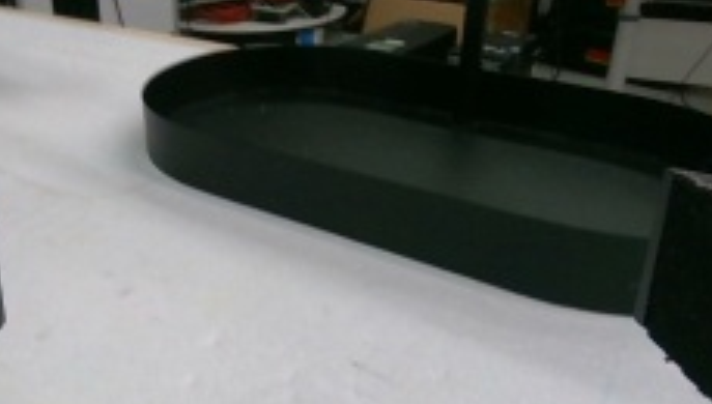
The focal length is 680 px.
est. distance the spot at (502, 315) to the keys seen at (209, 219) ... no keys in view
